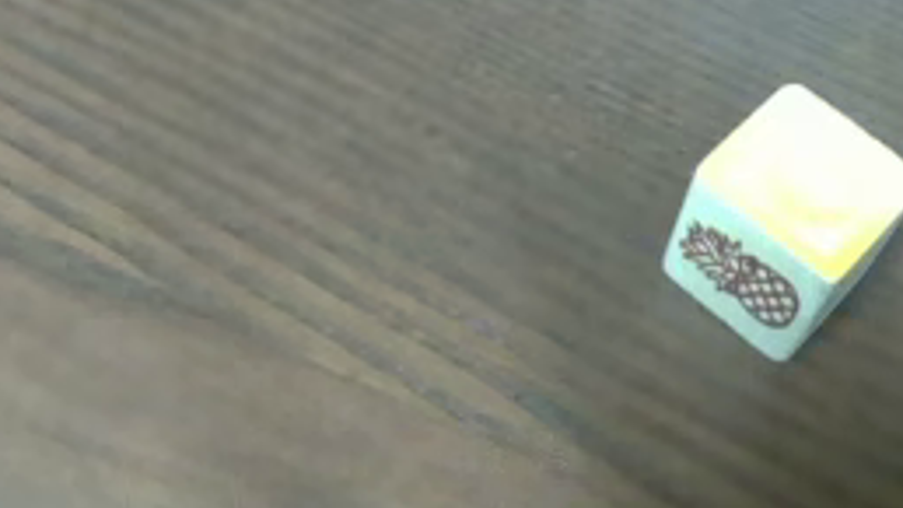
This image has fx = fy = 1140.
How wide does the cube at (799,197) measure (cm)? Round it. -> I'd put it at 3 centimeters.
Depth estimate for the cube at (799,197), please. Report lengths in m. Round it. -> It's 0.18 meters away.
